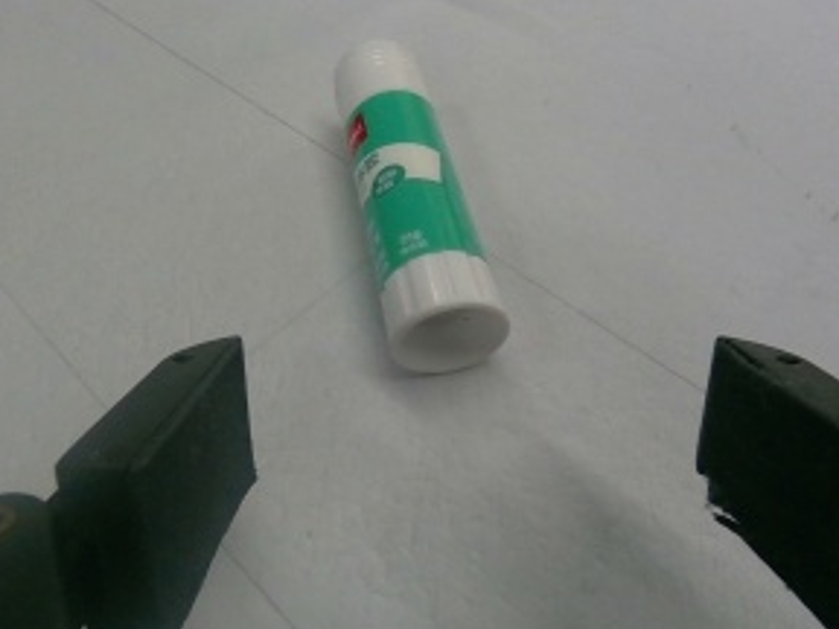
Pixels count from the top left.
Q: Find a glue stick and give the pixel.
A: (415,211)
